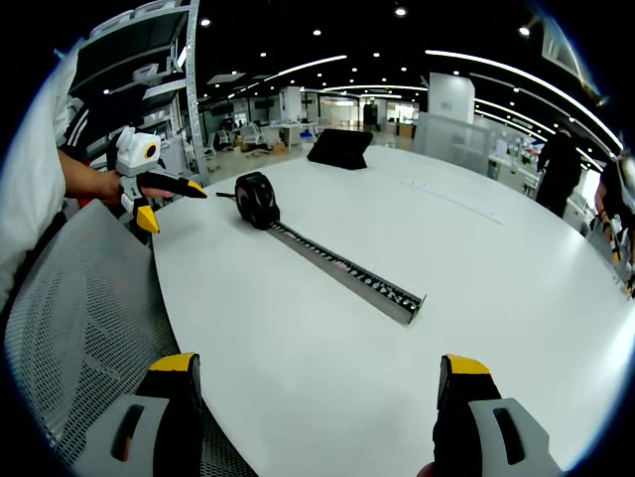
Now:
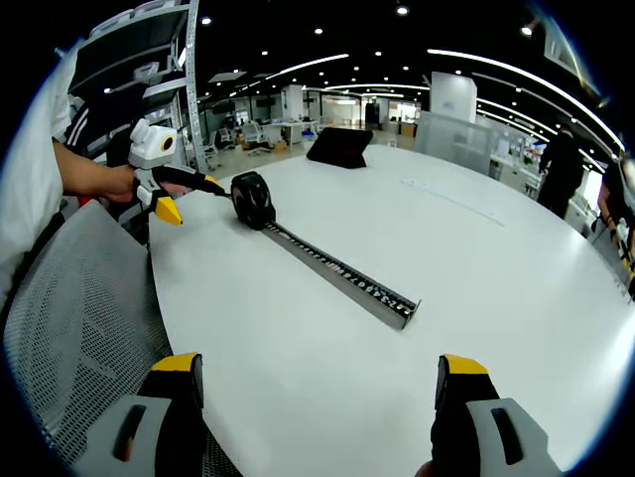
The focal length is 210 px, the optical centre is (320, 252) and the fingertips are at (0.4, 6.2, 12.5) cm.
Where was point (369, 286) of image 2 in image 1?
[375, 283]
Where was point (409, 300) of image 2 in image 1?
[415, 295]
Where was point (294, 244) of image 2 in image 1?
[299, 243]
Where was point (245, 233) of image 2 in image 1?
[249, 232]
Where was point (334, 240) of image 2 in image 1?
[339, 239]
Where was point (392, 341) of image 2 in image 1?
[395, 339]
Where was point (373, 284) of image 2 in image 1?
[379, 281]
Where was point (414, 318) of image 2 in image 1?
[419, 313]
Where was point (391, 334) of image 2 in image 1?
[395, 330]
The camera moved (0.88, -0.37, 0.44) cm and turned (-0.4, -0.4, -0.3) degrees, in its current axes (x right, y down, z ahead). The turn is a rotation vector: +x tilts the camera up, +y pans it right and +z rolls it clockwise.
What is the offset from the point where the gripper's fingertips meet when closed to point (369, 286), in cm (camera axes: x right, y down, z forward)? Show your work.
Same point in image 1: (375, 283)
Lens distortion: small
Corrected for the turn = (375, 283) rotated by (0.4, 0.4, 0.3) degrees = (376, 282)
Parallax in x = 376 - 369 = 7 px, too small to triangulate
Depth by eye ≈ 21.0 cm
Right of the camera ≈ 5.1 cm
Down from the camera ≈ 3.6 cm
Offset = (right, down, depth) - fingertips = (5.1, 3.6, 21.0) - (0.4, 6.2, 12.5) = (4.7, -2.6, 8.5) cm
Would the fingertips close on that exact spot? no
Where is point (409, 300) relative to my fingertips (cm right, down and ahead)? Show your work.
Same point in image 1: (415, 295)
Lens distortion: small
Corrected for the turn = (415, 295) rotated by (0.4, 0.4, 0.3) degrees = (416, 294)
Parallax in x = 416 - 409 = 7 px, too small to triangulate
Depth by eye ≈ 20.3 cm
Right of the camera ≈ 9.4 cm
Down from the camera ≈ 5.1 cm
Offset = (right, down, depth) - fingertips = (9.4, 5.1, 20.3) - (0.4, 6.2, 12.5) = (9.0, -1.1, 7.8) cm
Would the fingertips close on that exact spot? no
